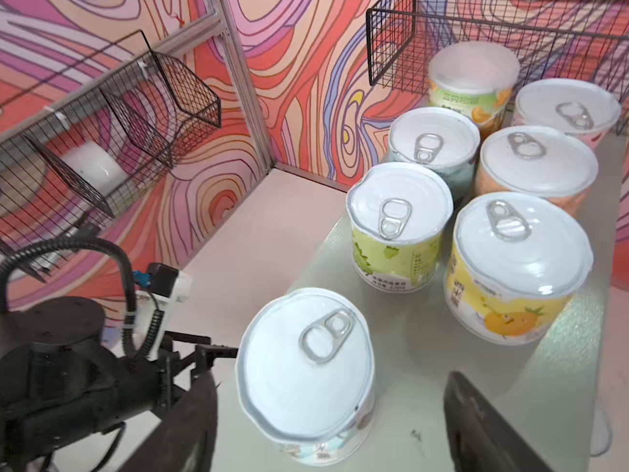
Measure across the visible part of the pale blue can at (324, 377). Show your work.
Real size ≈ 7.2 cm
Edge pixels: (236, 377), (374, 377)
Size in the image = 374 - 236 = 138 px
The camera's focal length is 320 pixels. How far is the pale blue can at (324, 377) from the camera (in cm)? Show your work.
Distance from the camera = focal length × real size / size in the image = 320 × 7.2 / 138 = 16.7 cm
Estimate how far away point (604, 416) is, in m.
0.466
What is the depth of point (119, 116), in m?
0.591
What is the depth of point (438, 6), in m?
0.487
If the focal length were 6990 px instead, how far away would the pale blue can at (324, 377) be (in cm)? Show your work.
Distance from the camera = focal length × real size / size in the image = 6990 × 7.2 / 138 = 364.7 cm
